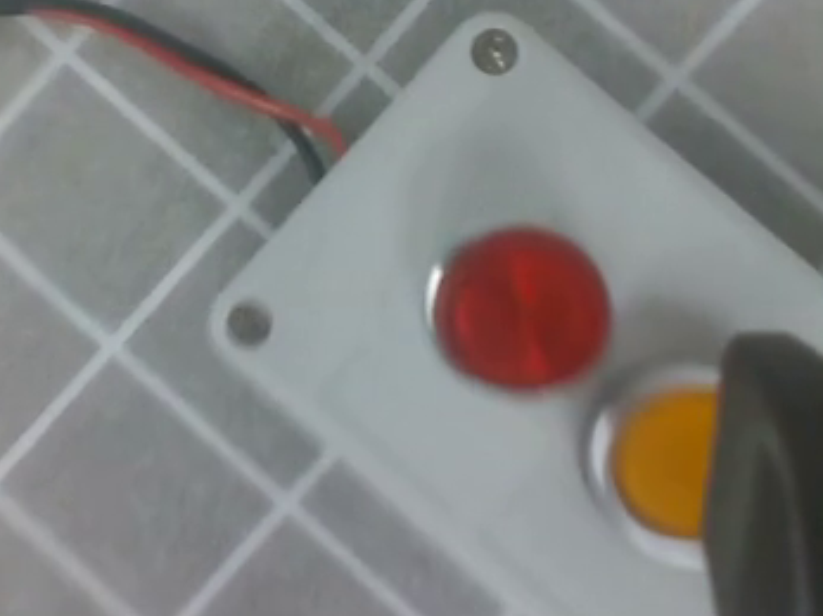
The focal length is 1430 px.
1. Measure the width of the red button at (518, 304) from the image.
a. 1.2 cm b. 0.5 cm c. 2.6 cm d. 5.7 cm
c
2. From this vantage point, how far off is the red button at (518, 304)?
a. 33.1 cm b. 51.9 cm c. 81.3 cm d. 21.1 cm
d
